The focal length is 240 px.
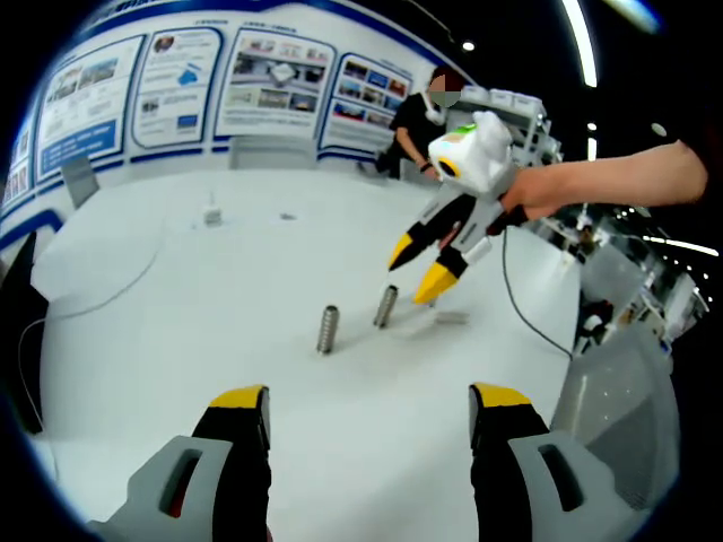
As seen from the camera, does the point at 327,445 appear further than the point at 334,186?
No

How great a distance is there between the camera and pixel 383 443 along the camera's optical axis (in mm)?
163

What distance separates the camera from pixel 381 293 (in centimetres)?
34.3

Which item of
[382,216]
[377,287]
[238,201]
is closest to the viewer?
[377,287]

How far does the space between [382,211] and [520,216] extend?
0.489m

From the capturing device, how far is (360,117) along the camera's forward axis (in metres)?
2.079

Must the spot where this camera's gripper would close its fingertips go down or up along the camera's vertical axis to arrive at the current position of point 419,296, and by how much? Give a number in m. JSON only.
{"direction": "up", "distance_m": 0.038}

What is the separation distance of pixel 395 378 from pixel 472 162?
0.711 ft

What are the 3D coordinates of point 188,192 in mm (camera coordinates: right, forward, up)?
(-505, 515, 239)

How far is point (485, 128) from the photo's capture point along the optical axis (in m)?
0.158

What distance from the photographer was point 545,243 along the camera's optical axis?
117.9 centimetres

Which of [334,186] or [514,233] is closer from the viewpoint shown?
[334,186]

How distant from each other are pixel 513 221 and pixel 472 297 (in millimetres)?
191

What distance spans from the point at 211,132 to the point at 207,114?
17.2 centimetres

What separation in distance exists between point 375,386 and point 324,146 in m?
2.354

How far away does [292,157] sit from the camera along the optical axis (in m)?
0.968

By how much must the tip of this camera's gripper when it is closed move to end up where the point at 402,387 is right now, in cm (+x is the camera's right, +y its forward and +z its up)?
(3.3, 10.0, -5.1)

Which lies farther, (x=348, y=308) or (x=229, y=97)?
(x=229, y=97)

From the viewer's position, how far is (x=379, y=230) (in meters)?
0.551

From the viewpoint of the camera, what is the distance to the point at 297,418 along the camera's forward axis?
0.543 ft

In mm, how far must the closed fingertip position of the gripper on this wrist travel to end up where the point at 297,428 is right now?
95

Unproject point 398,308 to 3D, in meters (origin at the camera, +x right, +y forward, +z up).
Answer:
(0.044, 0.321, -0.044)

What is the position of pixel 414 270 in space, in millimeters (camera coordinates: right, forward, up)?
(87, 425, 11)

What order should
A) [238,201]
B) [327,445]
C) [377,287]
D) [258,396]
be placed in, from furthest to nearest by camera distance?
[238,201] > [377,287] > [327,445] > [258,396]

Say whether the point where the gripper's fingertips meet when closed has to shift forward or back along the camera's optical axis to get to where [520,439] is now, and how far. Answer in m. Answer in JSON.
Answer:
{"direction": "back", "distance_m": 0.061}

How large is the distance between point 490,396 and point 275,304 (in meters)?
0.248

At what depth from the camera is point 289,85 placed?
1496 millimetres
